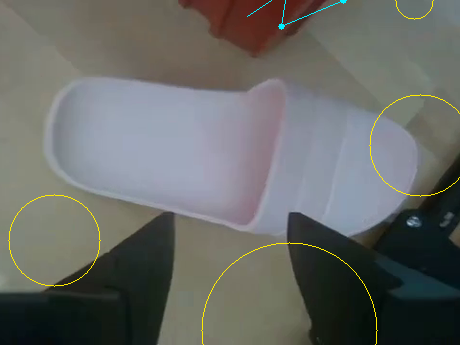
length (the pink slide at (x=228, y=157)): 26.2 centimetres
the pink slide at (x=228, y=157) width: 9.5 centimetres
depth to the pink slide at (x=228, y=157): 22.4 centimetres
